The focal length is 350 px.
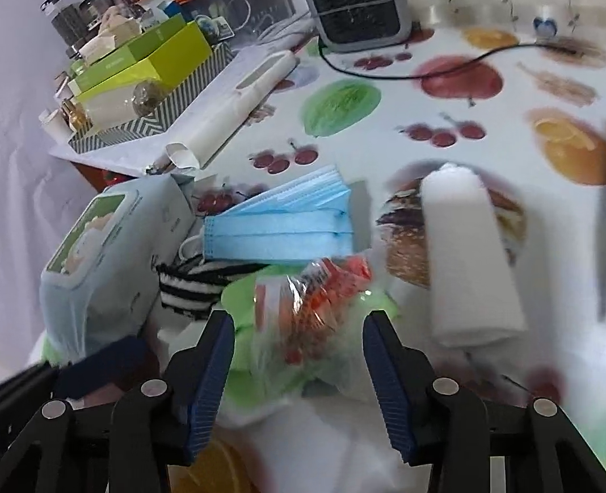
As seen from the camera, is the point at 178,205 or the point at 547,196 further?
the point at 178,205

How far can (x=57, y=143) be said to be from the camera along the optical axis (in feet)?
2.59

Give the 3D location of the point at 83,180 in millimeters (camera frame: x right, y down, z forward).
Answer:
(-690, -200, 926)

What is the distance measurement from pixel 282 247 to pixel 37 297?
3.561ft

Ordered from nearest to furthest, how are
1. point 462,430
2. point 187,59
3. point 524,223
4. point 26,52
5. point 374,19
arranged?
point 462,430 → point 524,223 → point 374,19 → point 187,59 → point 26,52

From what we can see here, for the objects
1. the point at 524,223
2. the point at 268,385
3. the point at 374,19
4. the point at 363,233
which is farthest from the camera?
the point at 374,19

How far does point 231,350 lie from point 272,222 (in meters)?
0.08

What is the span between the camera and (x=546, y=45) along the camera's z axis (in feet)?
0.89

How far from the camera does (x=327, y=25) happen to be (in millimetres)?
362

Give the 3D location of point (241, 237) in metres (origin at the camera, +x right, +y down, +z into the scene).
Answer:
(-0.032, -0.005, 0.182)

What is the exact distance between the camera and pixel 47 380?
0.14 meters

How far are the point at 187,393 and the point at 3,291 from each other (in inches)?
44.16

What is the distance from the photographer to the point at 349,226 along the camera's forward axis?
0.18 metres

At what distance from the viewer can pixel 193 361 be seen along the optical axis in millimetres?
89

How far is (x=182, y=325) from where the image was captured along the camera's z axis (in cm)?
22.6

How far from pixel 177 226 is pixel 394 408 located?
0.753ft

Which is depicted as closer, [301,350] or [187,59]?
[301,350]

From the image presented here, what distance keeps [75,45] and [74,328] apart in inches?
34.60

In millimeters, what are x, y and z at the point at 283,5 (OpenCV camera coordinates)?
(-36, -490, 590)

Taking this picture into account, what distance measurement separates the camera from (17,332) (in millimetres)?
808

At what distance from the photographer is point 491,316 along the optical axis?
0.450 ft

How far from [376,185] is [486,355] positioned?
137 millimetres
